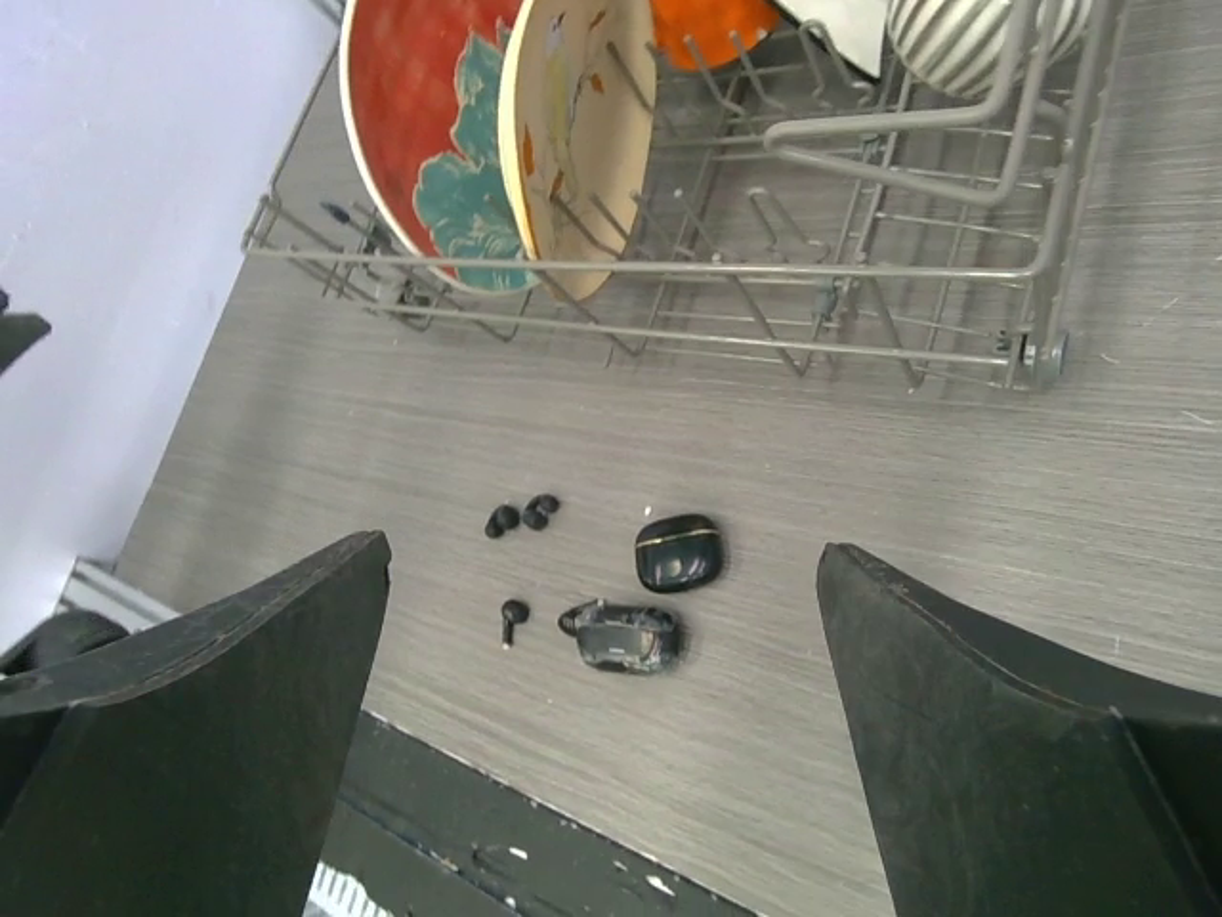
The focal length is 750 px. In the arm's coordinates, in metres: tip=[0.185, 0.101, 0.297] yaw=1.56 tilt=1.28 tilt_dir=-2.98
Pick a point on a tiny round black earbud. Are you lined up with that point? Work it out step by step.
Tiny round black earbud: at (516, 612)
Spot straight below the gripper: (882, 665)
Offset right in the picture ~ -0.225 m
Offset up in the picture ~ 0.042 m
Picture right, in the arm's axes = (cos(yaw), sin(yaw)) = (cos(1.56), sin(1.56)) = (0.011, 1.000)
Picture up, in the arm's axes = (-sin(yaw), cos(yaw)) = (-1.000, 0.011)
Move = offset right * picture right + offset up * picture up = -0.225 * (0.011, 1.000) + 0.042 * (-1.000, 0.011) = (-0.044, -0.225) m
Target = tip + move = (0.185, 0.101) + (-0.044, -0.225) = (0.141, -0.124) m
Length of the move = sqrt((-0.044)**2 + (-0.225)**2) = 0.229 m
Lined up (within 0.02 m)? 0.229 >= 0.02, so no
